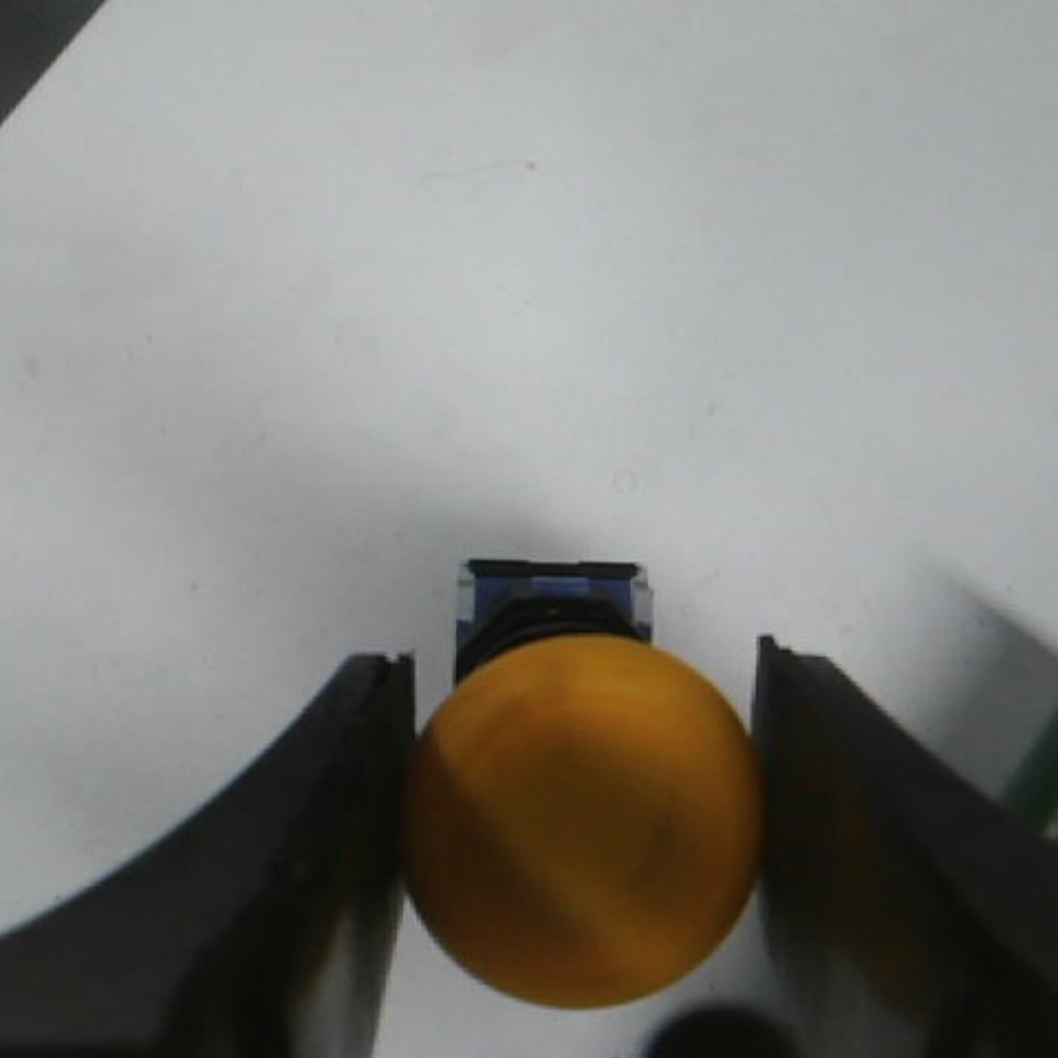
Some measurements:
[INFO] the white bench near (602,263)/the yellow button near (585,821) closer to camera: the yellow button
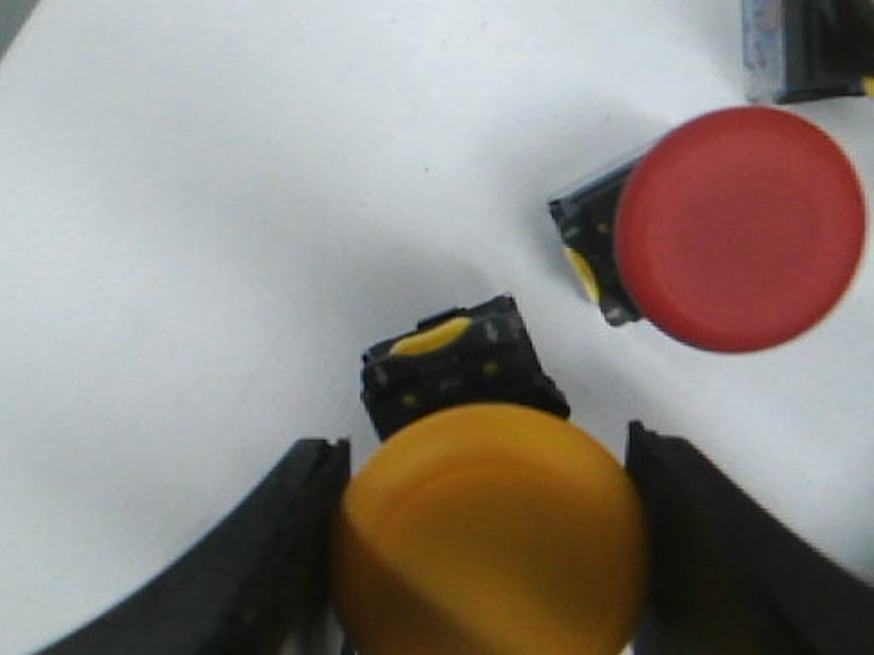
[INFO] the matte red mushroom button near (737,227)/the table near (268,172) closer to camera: the matte red mushroom button
